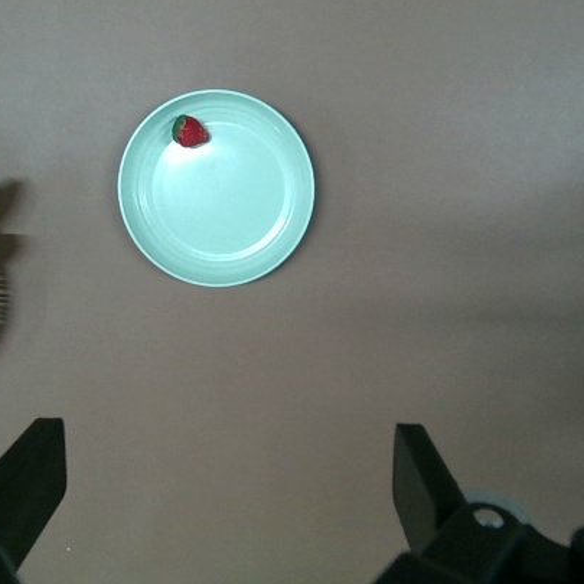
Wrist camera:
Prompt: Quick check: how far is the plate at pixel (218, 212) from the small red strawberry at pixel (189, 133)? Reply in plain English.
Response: Approximately 3.4 in.

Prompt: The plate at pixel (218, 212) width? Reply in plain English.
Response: Around 7.8 in across.

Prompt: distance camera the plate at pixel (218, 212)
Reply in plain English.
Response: The camera is 22.9 in from the plate at pixel (218, 212).

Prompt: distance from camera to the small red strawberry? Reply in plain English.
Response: About 21.6 in from the camera.

